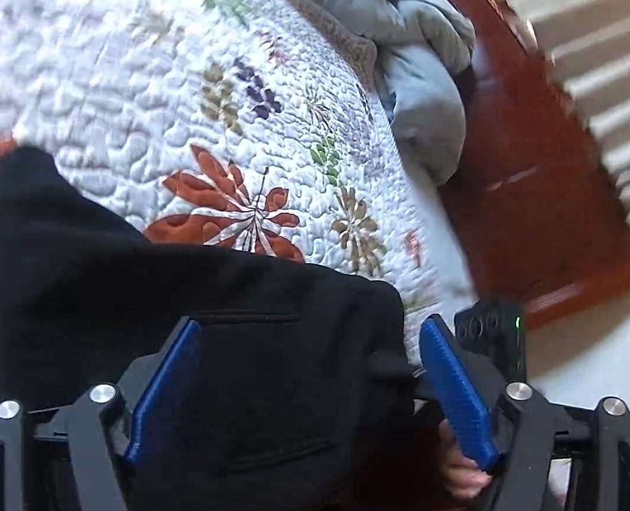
<question>Check: the grey duvet nearer than 36 cm to camera? (yes/no)</question>
<answer>no</answer>
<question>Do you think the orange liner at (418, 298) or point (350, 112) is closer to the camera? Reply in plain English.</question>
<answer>I can't see the orange liner here.</answer>
<question>Looking at this photo, what's the depth of point (92, 255)? Reply in plain English.</question>
<answer>The camera is 14.2 cm from point (92, 255).</answer>
<question>How far off is point (579, 28) from whoever took this picture? Reply in plain English.</question>
<answer>Point (579, 28) sits about 86.6 cm away.</answer>
<question>Locate the white floral quilt with one point.</question>
<answer>(89, 72)</answer>
